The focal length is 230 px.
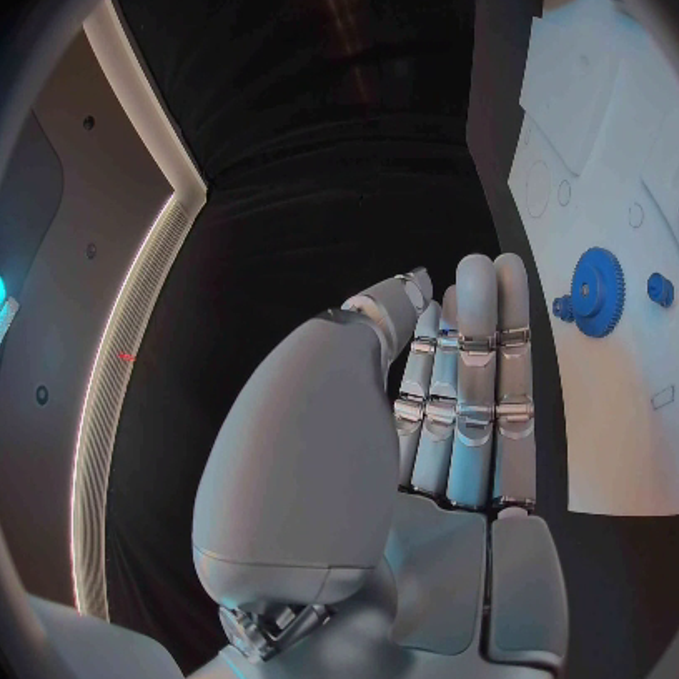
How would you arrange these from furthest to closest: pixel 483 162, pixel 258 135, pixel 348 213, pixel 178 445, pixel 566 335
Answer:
pixel 258 135, pixel 348 213, pixel 178 445, pixel 483 162, pixel 566 335

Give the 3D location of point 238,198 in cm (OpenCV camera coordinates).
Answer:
(-67.0, -73.7, 131.9)

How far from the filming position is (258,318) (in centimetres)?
81.4

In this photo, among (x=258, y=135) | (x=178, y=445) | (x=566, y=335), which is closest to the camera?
(x=566, y=335)

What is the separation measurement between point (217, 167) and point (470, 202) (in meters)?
1.811

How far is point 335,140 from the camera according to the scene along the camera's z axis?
1093 mm

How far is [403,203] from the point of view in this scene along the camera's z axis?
81.8 cm

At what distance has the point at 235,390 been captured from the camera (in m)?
0.716

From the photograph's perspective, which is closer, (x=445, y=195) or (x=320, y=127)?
(x=445, y=195)

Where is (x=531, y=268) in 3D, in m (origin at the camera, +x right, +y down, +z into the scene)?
(0.251, -0.081, 0.226)

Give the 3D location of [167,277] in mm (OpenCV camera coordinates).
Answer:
(-1126, -336, 1233)

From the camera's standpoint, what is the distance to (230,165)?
144.8 centimetres

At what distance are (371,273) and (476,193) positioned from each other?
0.506 metres

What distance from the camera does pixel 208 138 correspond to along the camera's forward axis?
4.602 ft

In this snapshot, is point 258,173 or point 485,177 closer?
point 485,177

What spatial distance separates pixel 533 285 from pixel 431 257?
19.50 inches

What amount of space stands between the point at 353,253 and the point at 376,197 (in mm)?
267

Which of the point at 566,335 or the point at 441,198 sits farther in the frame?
the point at 441,198

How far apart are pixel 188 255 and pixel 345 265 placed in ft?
3.600

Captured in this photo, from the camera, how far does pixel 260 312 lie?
0.825 m

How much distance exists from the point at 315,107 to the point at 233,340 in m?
1.083

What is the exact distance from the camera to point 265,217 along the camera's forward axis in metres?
1.102

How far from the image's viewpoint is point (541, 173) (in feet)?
0.555
